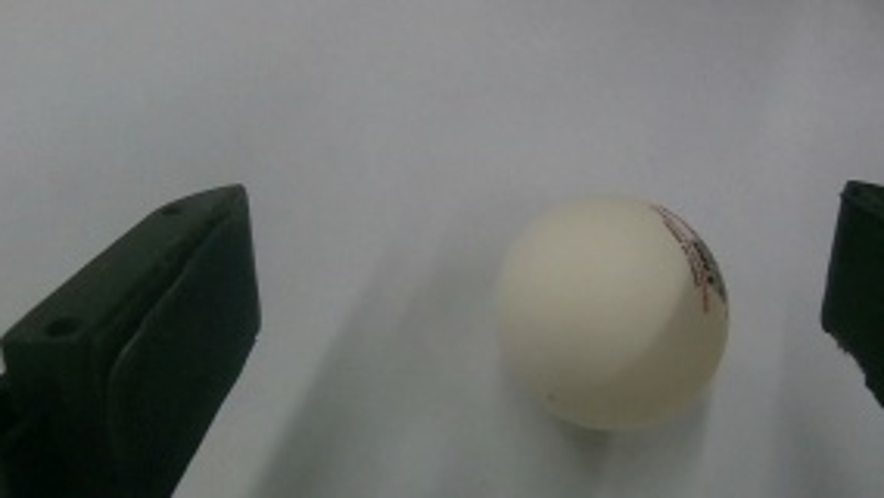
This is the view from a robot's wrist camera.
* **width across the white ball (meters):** 0.038
